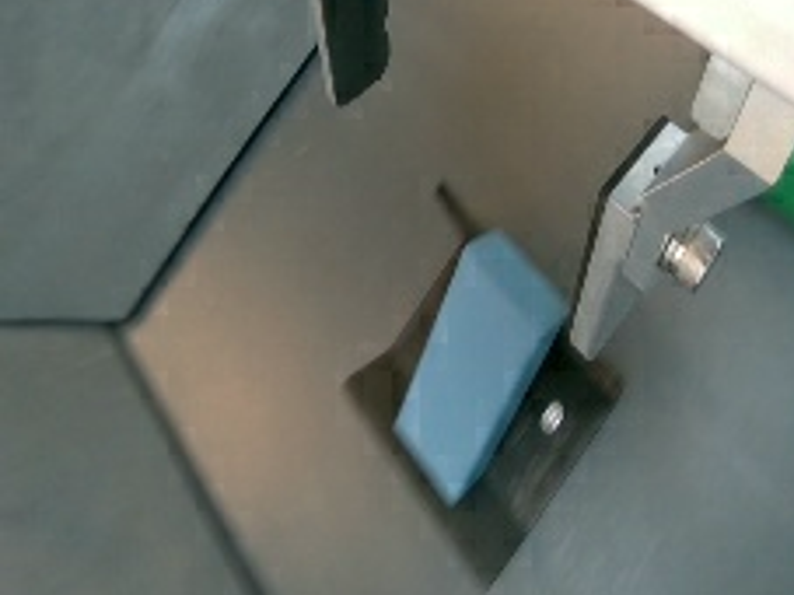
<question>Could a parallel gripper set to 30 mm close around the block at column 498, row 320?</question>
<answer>No.</answer>
